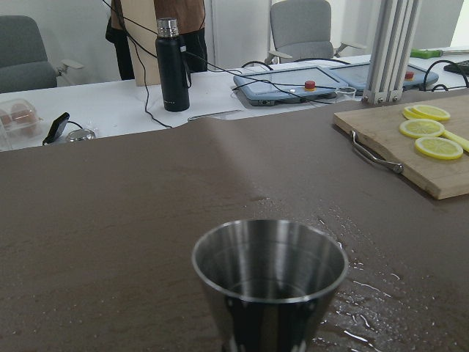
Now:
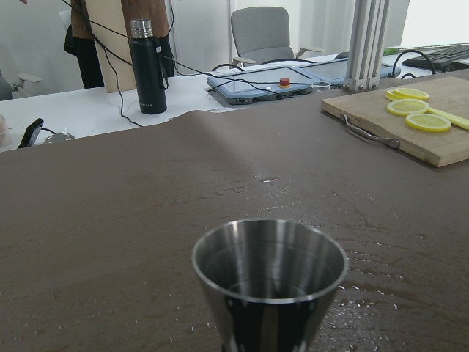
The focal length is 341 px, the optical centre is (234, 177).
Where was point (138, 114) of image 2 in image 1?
[162, 110]
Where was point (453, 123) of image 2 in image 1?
[466, 151]
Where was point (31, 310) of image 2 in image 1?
[13, 311]
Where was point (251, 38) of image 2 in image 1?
[290, 32]
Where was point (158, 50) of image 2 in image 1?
[183, 50]
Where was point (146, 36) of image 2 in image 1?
[172, 35]
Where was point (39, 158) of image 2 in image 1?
[53, 157]
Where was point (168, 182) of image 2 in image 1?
[163, 192]
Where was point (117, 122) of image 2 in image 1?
[140, 118]
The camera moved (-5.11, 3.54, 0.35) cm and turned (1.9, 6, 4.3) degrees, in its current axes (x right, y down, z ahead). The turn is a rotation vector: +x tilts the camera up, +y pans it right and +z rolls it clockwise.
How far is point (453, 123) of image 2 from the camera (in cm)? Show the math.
Same point in image 1: (466, 151)
Lens distortion: small
Without the rotation = (466, 151) rotated by (-1.9, -6, -4.3) degrees = (415, 149)
Parallax in x = 415 - 453 = -38 px
Pixels from centre = 415 - 234 = 181 px
Depth = (focal length * move right - pixels from centre * move ahead) / parallax = (341 * (-5.11) - 181 * 0.35) / (-38) = (-1742.51 - 63.35) / (-38) = -1805.86 / (-38) = 47.5 cm
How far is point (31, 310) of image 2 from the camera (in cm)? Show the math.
Same point in image 1: (13, 311)
Lens distortion: small
Without the rotation = (13, 311) rotated by (-1.9, -6, -4.3) degrees = (-33, 355)
Parallax in x = -33 - 31 = -64 px
Pixels from centre = -33 - 234 = -267 px
Depth = (focal length * move right - pixels from centre * move ahead) / parallax = (341 * (-5.11) - (-267) * 0.35) / (-64) = (-1742.51 - (-93.45)) / (-64) = -1649.06 / (-64) = 25.8 cm
